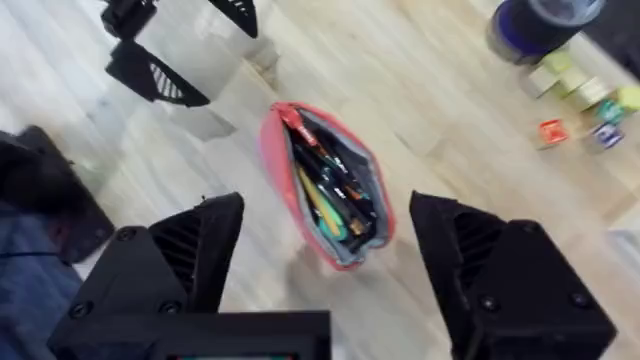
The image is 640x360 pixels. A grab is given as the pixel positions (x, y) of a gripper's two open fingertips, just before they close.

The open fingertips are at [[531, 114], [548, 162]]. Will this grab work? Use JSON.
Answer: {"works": true}

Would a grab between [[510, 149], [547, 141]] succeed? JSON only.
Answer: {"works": false, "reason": "finger_hits_object"}

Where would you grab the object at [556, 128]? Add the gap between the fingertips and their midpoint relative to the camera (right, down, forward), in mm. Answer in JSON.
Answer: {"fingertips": [[529, 118], [557, 156]], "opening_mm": 63, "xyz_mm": [298, -51, 499]}

